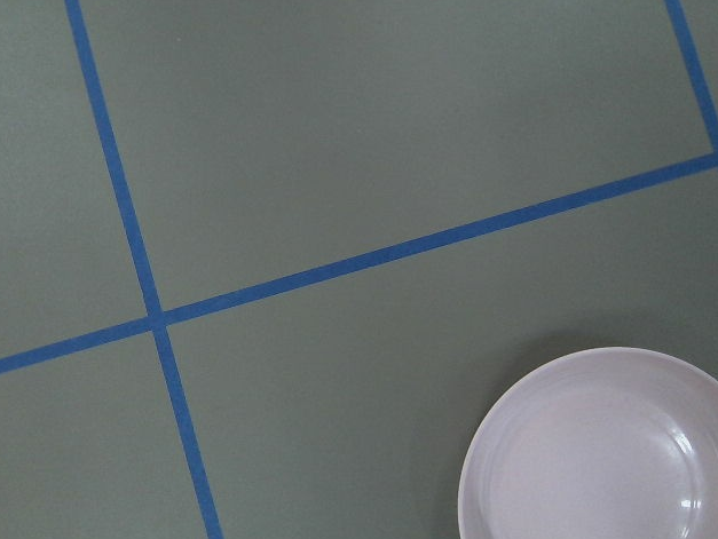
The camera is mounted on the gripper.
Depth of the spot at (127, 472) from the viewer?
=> 36.3 cm.
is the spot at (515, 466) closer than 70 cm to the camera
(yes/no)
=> Yes.
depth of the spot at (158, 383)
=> 36.5 cm.
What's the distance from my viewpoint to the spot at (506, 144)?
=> 36.6 cm.
